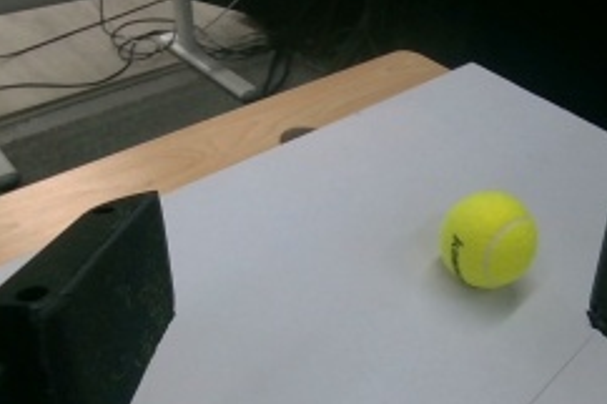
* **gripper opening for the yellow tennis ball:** 6.2 cm
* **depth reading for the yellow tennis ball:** 35.2 cm
